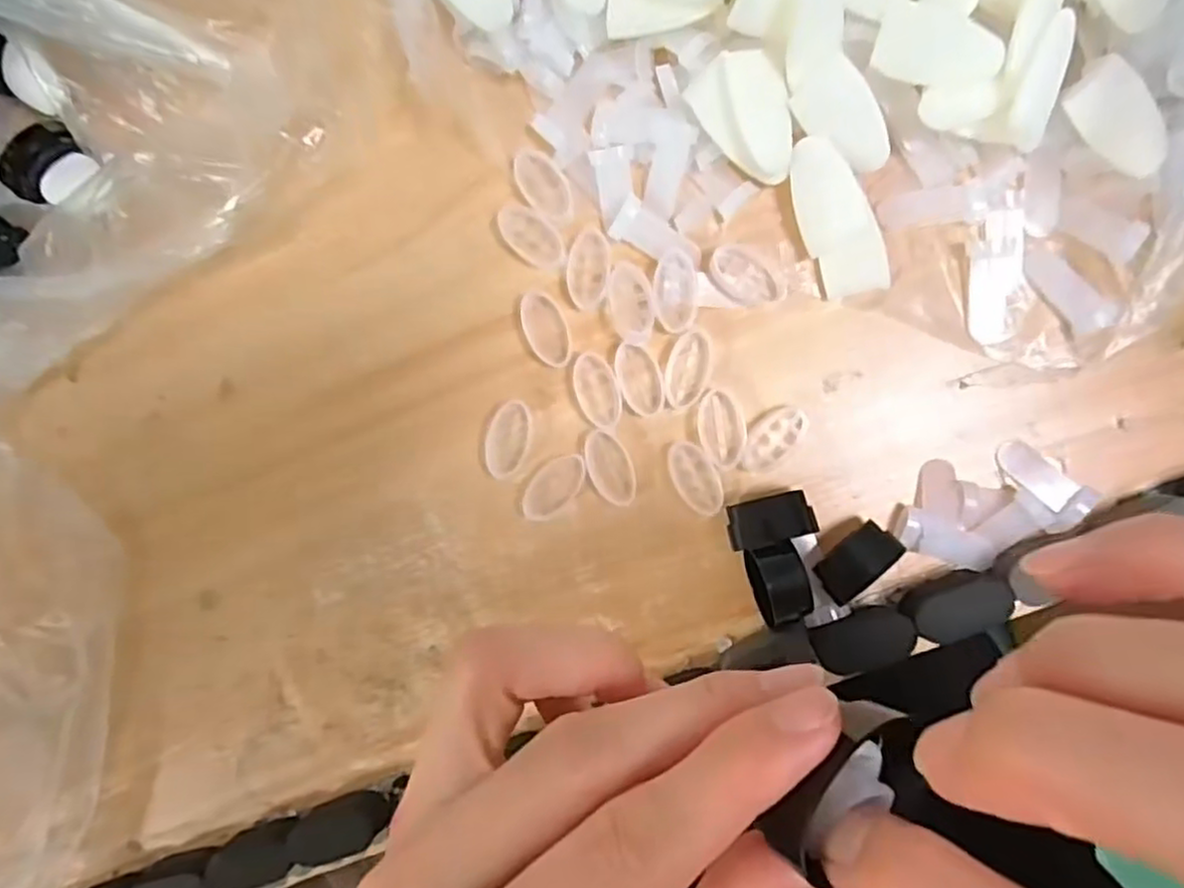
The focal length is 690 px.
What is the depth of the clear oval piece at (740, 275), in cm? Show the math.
Opposite edges: (716, 247), (768, 303)
Real span ≈ 3.1 cm
Span in pixels = √((768 - 716)² + (303 - 247)²) = 76 px
Depth = focal length · real span / span in pixels = 690 · 3.1 / 76 = 28.1 cm
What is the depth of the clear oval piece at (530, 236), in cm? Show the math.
Opposite edges: (497, 214), (564, 261)
Real span ≈ 3.4 cm
Span in pixels = √((564 - 497)² + (261 - 214)²) = 82 px
Depth = focal length · real span / span in pixels = 690 · 3.4 / 82 = 28.6 cm
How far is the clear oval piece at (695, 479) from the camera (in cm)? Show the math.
Opposite edges: (672, 443), (718, 512)
Real span ≈ 3.4 cm
Span in pixels = √((718 - 672)² + (512 - 443)²) = 83 px
Depth = focal length · real span / span in pixels = 690 · 3.4 / 83 = 28.3 cm
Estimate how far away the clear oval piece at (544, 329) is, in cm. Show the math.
Opposite edges: (529, 291), (560, 367)
Real span ≈ 3.4 cm
Span in pixels = √((560 - 529)² + (367 - 291)²) = 82 px
Depth = focal length · real span / span in pixels = 690 · 3.4 / 82 = 28.6 cm
